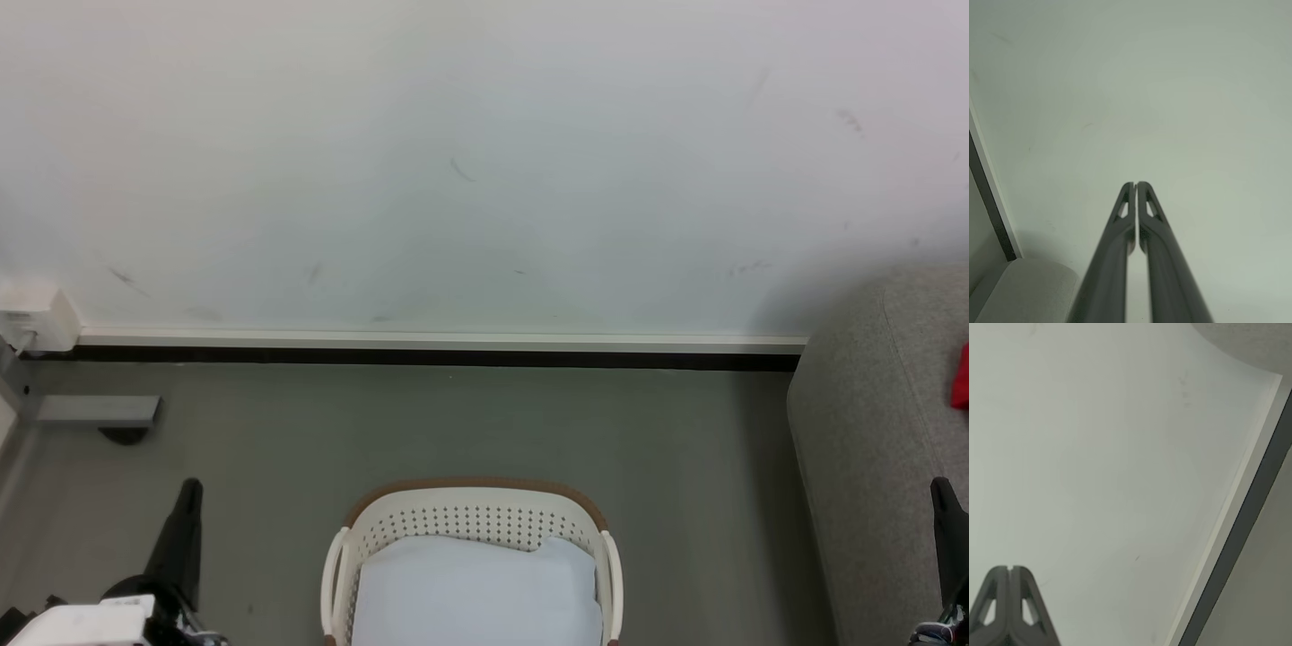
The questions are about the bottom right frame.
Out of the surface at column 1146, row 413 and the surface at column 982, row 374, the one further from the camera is the surface at column 1146, row 413.
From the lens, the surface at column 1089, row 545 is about 66.1 cm away.
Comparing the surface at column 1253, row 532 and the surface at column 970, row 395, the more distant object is the surface at column 1253, row 532.
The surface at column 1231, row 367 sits 62.7 cm from the camera.
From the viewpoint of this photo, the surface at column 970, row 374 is 49.5 cm away.
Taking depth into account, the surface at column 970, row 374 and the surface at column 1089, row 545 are 34.3 cm apart.
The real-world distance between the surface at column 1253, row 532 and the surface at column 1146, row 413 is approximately 31.1 cm.
